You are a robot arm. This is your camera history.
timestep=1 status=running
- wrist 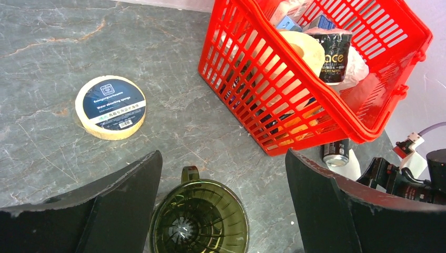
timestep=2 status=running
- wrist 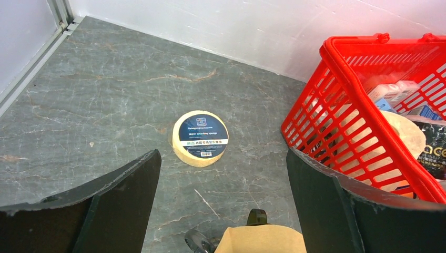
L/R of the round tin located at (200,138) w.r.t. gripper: left
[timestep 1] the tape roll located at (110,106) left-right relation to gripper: left
